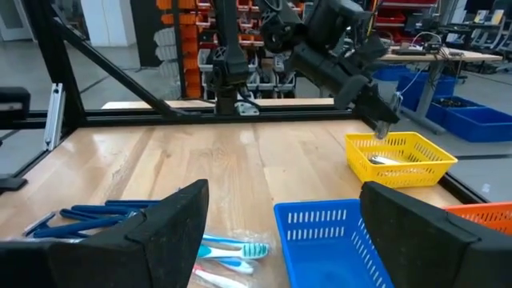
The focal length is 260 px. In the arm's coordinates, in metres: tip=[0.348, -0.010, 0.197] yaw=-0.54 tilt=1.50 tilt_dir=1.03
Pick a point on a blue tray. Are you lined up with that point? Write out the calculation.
Blue tray: at (331, 256)
Going straight down, the gripper lands: below the image
Error right in the image ≈ 0.079 m
Error up in the image ≈ 0.135 m
Image right, in the arm's axes = (cos(yaw), sin(yaw)) = (cos(-0.54), sin(-0.54)) = (0.858, -0.514)
Image up, in the arm's axes = (-sin(yaw), cos(yaw)) = (0.514, 0.858)
Move = error right × image right + error up × image up = 0.079 × (0.858, -0.514) + 0.135 × (0.514, 0.858) = (0.137, 0.075) m
Target = tip + move = (0.348, -0.010) + (0.137, 0.075) = (0.485, 0.065) m
Length of the move = √(0.137² + 0.075²) = 0.156 m
Lined up (within 0.02 m)? 0.156 ≥ 0.02, so no
